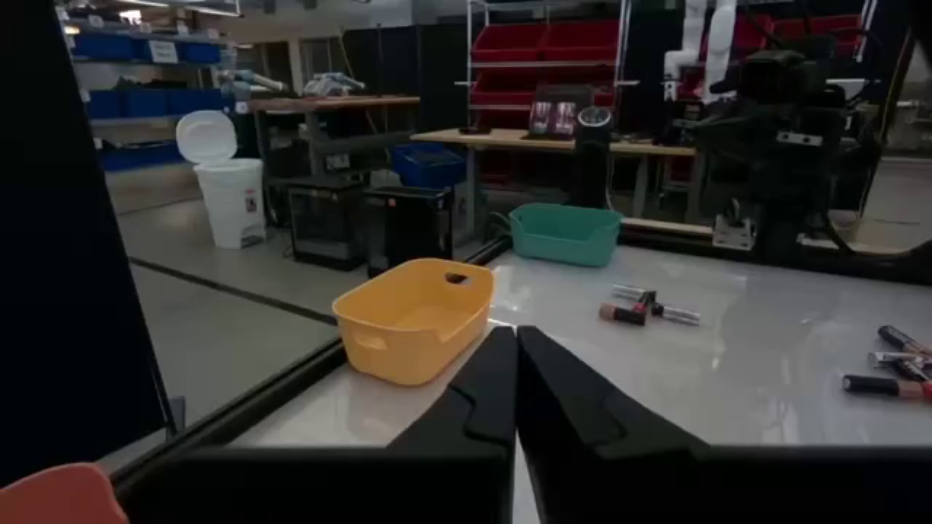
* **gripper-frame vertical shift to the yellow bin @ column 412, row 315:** down 6 in
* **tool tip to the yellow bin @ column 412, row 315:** 16 in
